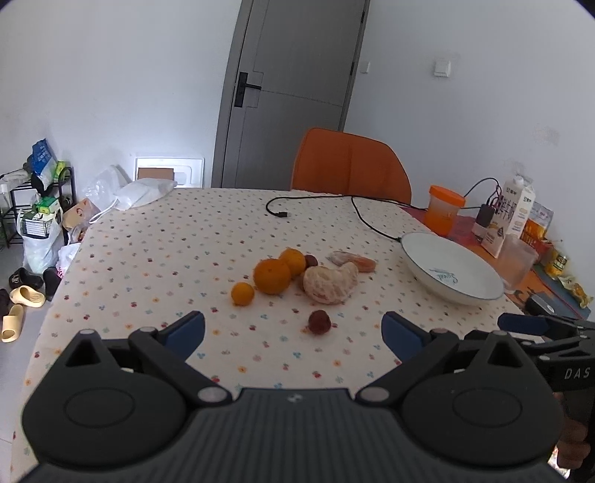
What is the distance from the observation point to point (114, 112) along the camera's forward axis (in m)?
1.310

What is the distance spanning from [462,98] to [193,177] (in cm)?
161.7

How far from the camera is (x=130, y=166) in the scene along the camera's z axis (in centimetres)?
152.8

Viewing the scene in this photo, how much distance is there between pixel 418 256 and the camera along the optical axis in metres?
0.458

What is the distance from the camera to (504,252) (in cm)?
43.2

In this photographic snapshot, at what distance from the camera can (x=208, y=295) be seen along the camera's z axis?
0.979 feet

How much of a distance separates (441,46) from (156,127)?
5.604 feet

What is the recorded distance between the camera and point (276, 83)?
156.9 centimetres

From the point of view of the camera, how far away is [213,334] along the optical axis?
250 mm

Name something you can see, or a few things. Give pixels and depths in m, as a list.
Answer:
- table (148,260): 0.328 m

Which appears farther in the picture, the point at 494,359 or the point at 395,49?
the point at 395,49

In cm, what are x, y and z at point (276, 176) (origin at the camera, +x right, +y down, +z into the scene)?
(-12.3, -51.0, 191.4)

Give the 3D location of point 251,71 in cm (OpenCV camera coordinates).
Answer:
(-26.6, -111.8, 147.4)

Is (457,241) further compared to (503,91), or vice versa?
(503,91)

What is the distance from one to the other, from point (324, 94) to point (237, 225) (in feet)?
5.403

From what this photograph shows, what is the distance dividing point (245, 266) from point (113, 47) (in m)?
1.790

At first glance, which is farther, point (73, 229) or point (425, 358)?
point (73, 229)

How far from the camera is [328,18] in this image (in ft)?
4.607
